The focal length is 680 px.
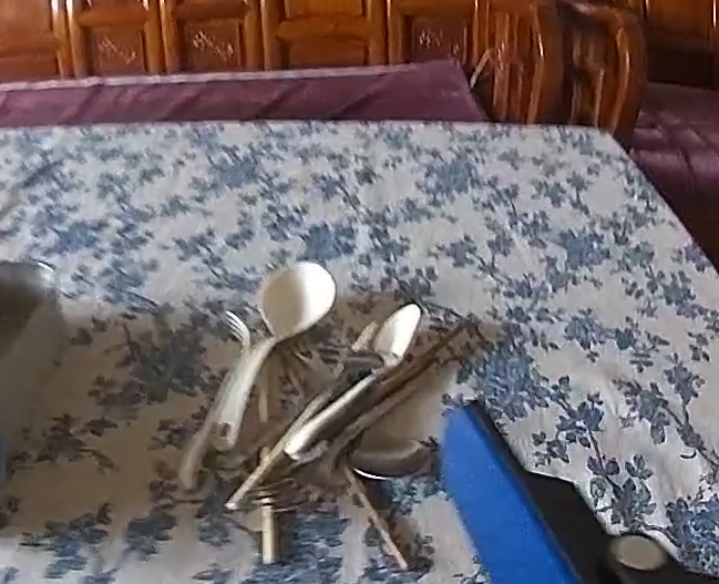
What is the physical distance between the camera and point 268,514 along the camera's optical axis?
0.351 m

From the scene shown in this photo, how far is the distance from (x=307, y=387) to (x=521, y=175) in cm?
38.9

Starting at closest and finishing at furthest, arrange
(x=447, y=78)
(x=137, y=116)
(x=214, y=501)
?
(x=214, y=501) < (x=137, y=116) < (x=447, y=78)

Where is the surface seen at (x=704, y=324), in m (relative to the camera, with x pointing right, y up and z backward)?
(0.280, -0.030, -0.502)

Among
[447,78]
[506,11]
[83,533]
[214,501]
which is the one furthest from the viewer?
[447,78]

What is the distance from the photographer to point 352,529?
35.1 centimetres

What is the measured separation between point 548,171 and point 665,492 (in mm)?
434

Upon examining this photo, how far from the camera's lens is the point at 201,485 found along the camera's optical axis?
1.210 feet

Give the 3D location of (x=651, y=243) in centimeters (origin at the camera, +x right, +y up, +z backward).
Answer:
(27.9, 4.0, -60.4)

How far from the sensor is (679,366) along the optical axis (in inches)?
18.16

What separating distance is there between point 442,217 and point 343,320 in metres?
0.182

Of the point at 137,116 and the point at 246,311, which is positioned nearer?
the point at 246,311

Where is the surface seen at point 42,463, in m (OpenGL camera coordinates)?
(-0.184, -0.107, -0.368)

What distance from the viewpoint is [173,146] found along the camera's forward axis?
758 millimetres

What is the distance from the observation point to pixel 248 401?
0.426 metres

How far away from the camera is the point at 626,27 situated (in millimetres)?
856

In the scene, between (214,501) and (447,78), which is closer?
(214,501)

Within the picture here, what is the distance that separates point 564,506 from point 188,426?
0.350 meters

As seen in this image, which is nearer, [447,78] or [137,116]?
[137,116]

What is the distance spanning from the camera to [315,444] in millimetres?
386

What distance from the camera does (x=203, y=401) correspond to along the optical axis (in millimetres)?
426

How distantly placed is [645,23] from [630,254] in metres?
1.009

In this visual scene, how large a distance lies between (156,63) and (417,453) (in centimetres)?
125.3
